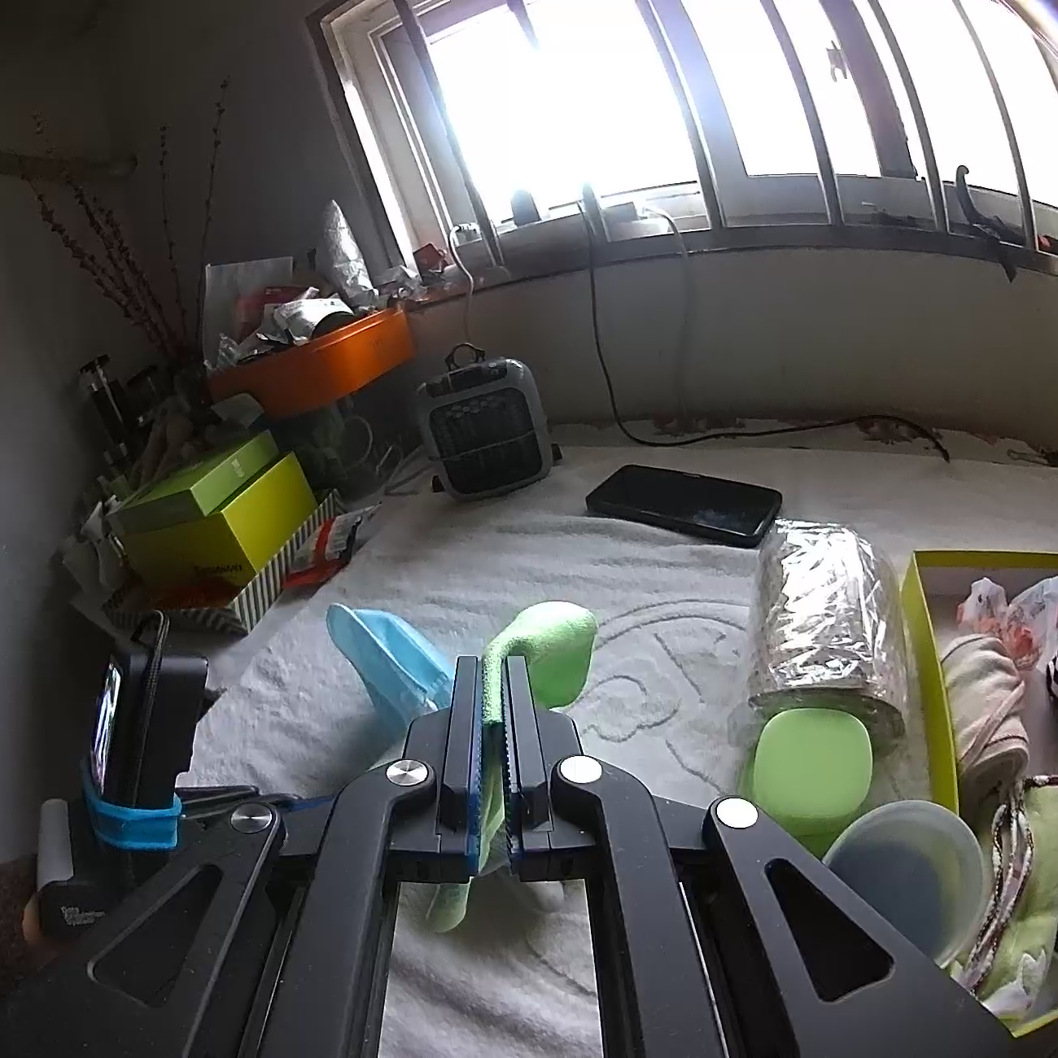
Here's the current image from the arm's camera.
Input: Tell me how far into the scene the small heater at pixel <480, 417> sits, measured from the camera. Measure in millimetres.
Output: 455
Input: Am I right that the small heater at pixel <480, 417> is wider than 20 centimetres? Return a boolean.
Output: false
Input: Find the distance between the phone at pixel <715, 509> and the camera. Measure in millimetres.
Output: 366
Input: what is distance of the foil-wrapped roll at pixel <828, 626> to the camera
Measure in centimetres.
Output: 17.5
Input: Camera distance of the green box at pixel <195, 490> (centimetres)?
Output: 46.1
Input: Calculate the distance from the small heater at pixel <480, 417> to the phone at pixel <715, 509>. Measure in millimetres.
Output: 225
